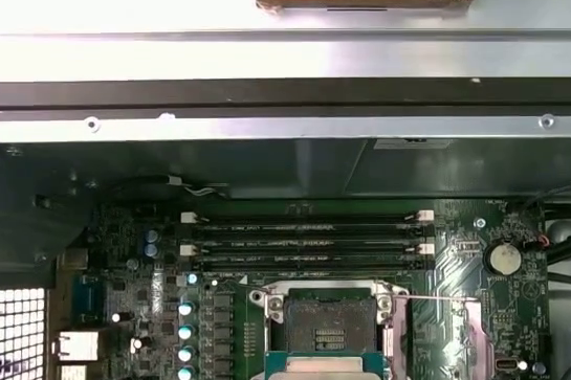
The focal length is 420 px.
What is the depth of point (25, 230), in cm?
18.6
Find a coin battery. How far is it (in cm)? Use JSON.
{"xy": [503, 258], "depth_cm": 26.5}
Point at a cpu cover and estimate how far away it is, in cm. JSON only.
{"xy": [443, 350], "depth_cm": 26.7}
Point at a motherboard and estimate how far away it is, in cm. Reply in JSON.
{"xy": [454, 255], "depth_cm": 27.1}
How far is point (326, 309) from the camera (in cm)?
26.6
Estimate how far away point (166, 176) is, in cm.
22.3
